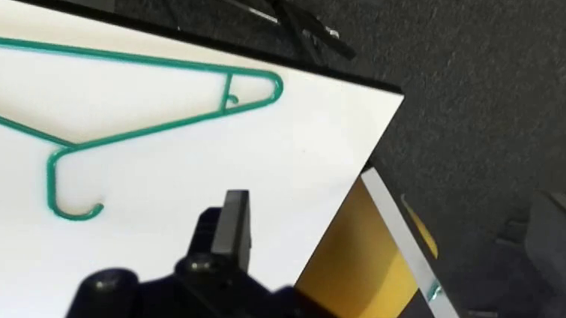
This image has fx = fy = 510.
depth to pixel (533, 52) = 5 feet
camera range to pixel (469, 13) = 5 feet
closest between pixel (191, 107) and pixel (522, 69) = pixel (191, 107)
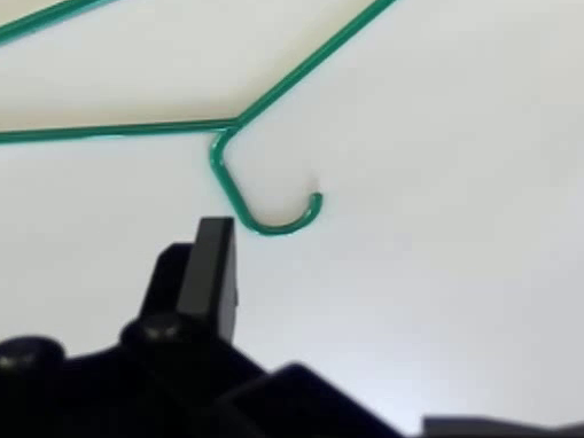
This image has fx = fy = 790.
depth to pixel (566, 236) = 2 feet
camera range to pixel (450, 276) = 2 feet
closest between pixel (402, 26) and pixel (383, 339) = pixel (402, 26)
